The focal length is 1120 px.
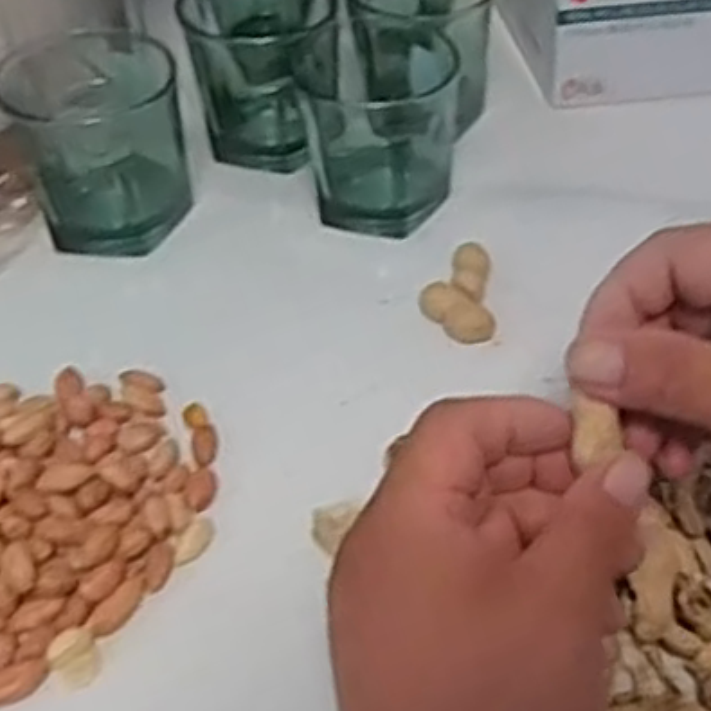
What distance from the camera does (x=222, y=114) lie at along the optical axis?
56.8 cm

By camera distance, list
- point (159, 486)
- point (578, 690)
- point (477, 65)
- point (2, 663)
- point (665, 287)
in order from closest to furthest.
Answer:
point (578, 690)
point (665, 287)
point (2, 663)
point (159, 486)
point (477, 65)

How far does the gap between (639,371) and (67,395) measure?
24.7 cm

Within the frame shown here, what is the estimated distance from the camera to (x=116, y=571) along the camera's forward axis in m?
0.393

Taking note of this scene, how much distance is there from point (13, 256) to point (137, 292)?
0.057 meters

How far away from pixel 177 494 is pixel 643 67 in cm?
37.1

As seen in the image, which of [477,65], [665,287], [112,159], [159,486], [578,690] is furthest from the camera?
[477,65]

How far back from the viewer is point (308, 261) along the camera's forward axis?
0.571 metres

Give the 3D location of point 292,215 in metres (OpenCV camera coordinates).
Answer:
(-0.031, -0.072, 0.578)

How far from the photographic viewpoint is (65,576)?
39.4cm

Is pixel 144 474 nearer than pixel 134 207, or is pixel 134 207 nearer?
pixel 144 474

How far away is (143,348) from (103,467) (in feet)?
0.424

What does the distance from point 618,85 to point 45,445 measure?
0.378 m

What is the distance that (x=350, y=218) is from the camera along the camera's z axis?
53.6 cm

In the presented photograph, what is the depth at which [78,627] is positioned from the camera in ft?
1.267

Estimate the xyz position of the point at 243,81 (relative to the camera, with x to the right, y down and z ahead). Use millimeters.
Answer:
(-56, -139, 573)

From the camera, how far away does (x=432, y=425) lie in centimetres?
31.2

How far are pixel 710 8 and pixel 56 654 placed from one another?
443 millimetres

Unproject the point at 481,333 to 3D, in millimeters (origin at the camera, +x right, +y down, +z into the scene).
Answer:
(54, -9, 475)

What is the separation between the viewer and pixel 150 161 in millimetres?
532

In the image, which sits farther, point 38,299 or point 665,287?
point 38,299

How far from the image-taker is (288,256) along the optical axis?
0.572 meters
